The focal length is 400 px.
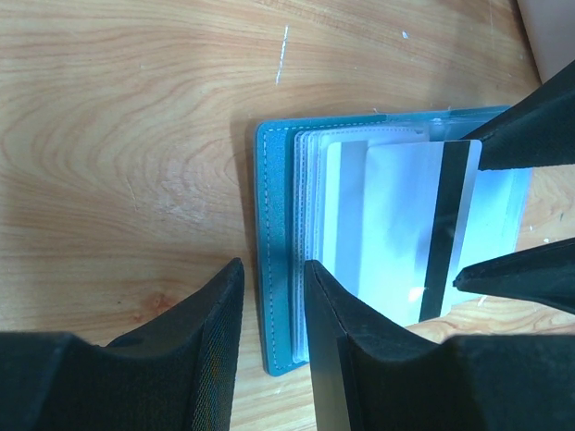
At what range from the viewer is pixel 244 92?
0.147 m

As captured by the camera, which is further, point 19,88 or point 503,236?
point 503,236

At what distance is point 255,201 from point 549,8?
0.199 meters

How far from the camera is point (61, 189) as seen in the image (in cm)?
11.6

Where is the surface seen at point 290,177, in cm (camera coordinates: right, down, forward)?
(0.1, -1.4, 14.9)

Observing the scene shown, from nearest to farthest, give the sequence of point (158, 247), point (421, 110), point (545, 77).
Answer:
point (158, 247) < point (421, 110) < point (545, 77)

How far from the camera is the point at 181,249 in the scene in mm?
139

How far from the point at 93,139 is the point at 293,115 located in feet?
0.246

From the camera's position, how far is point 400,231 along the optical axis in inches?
6.67

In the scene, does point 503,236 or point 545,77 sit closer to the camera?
point 503,236

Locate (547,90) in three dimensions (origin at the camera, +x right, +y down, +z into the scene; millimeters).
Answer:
(97, -47, 151)

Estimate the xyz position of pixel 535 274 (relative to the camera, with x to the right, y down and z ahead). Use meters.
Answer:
(0.083, 0.020, 0.135)

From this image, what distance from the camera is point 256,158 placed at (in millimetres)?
146

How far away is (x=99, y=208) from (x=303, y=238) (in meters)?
0.072

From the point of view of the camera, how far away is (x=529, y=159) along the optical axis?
174mm

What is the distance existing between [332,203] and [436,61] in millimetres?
106

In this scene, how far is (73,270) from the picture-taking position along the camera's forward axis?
0.121 meters

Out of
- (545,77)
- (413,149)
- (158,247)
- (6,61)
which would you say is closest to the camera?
(6,61)

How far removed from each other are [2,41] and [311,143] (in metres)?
0.097

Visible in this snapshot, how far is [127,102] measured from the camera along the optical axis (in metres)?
0.124

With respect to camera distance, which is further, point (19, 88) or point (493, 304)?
point (493, 304)

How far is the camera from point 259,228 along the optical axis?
0.151 metres

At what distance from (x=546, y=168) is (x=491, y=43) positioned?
0.104 m
